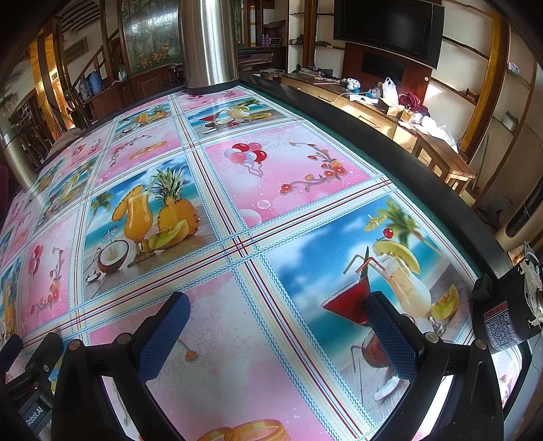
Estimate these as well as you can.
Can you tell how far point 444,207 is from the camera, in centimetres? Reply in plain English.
The distance between the lens and point 444,207 is 15.1 centimetres.

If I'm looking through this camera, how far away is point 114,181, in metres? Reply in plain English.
The range from the camera to point 114,181 is 0.187 metres.

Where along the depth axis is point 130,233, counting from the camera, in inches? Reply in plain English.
Looking through the camera, point 130,233 is about 5.6 inches away.

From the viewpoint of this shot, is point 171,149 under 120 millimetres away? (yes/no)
no

